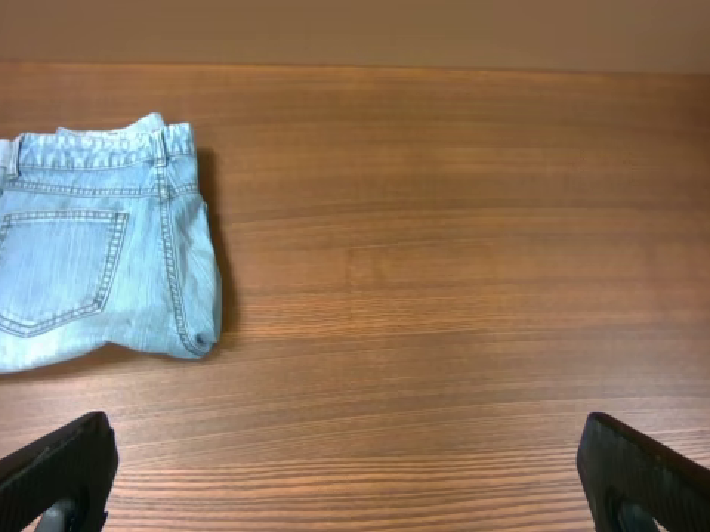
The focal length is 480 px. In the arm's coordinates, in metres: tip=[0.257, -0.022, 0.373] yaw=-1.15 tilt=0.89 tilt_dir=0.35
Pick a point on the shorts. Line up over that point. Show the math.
Shorts: at (92, 274)
Where the gripper would land: (312, 477)
Error right in the image: about -0.218 m
Error up in the image: about 0.176 m
Image right, in the arm's axes = (cos(yaw), sin(yaw)) = (cos(-1.15), sin(-1.15)) = (0.408, -0.913)
Image up, in the arm's axes = (-sin(yaw), cos(yaw)) = (0.913, 0.408)
Move = error right * image right + error up * image up = -0.218 * (0.408, -0.913) + 0.176 * (0.913, 0.408) = (0.072, 0.271) m
New position = tip + move = (0.257, -0.022) + (0.072, 0.271) = (0.329, 0.249) m
Distance to move = sqrt(0.072^2 + 0.271^2) = 0.280 m
Lined up before moving (within 0.02 m)? 0.280 >= 0.02, so no
